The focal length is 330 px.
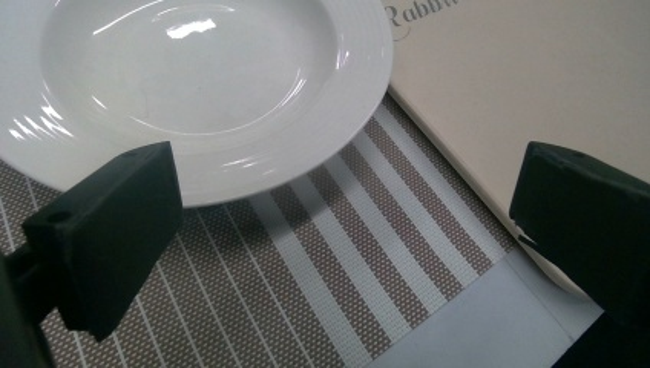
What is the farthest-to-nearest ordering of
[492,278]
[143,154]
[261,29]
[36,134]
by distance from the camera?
1. [261,29]
2. [492,278]
3. [36,134]
4. [143,154]

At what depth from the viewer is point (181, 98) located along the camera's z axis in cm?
18.9

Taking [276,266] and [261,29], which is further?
[261,29]

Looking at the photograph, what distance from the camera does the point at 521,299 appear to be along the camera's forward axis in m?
0.166

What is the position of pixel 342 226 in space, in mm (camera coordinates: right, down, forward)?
(10, 22, 171)

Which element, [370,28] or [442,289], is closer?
[442,289]

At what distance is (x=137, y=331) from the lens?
137 mm

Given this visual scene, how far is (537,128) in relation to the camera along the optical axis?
215 mm

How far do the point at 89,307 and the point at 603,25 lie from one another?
0.369 meters

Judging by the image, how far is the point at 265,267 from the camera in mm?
156

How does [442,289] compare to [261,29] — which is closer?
[442,289]

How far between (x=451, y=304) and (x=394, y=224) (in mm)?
47

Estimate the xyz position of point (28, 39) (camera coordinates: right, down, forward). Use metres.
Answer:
(-0.152, -0.074, 0.170)

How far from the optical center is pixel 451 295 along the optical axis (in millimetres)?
162

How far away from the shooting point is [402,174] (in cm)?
18.9

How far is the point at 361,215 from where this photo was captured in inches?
6.87

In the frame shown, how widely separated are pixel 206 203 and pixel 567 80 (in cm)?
25.9

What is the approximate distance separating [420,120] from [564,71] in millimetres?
132

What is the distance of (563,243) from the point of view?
0.241ft

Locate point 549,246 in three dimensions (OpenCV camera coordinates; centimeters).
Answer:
(5.3, 1.5, 7.7)

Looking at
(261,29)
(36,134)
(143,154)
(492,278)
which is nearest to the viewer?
(143,154)

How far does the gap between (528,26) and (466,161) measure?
0.482 ft

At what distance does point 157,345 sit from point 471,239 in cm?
15.7
